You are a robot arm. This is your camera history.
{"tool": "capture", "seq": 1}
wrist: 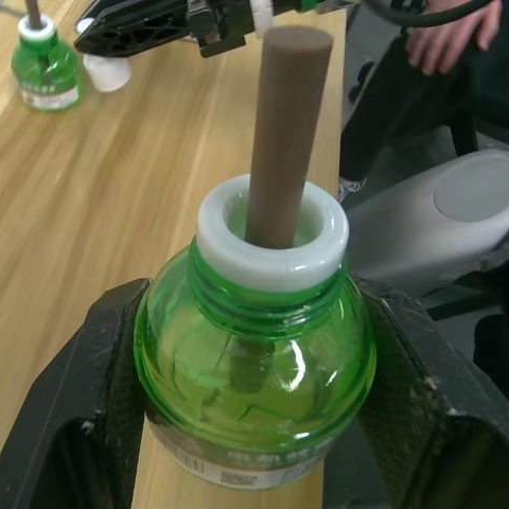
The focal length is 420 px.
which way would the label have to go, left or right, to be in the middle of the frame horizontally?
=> right
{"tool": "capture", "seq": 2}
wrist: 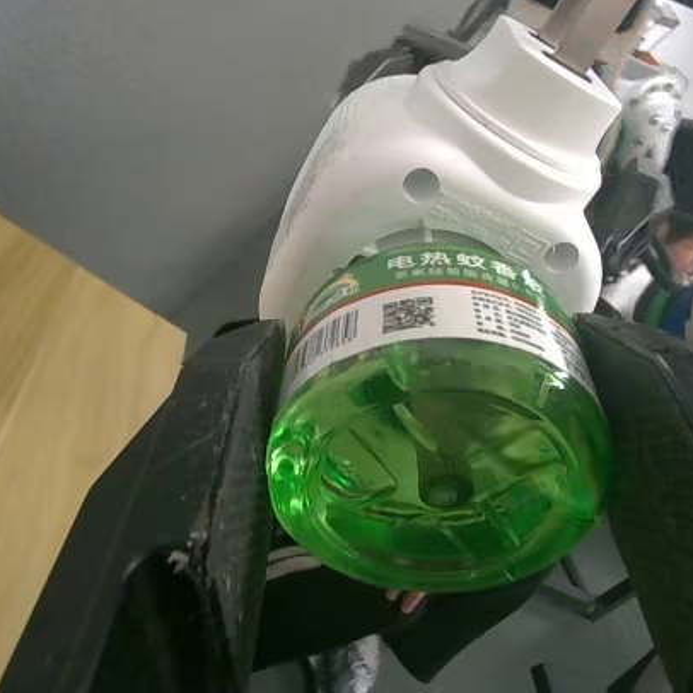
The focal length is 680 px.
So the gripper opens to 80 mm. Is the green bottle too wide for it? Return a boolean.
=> false
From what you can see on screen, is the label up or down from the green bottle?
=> up
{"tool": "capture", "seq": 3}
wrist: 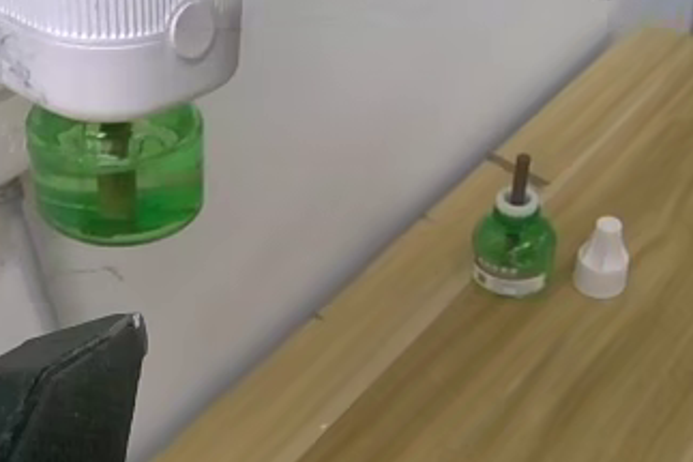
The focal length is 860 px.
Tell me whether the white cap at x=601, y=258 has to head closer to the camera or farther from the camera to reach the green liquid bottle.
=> closer
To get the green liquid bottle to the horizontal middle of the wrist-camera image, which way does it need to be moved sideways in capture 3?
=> right
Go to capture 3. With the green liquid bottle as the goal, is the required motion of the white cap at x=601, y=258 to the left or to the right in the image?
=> left
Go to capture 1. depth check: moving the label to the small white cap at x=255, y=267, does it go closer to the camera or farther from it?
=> closer
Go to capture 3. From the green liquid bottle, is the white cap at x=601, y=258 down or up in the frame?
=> down
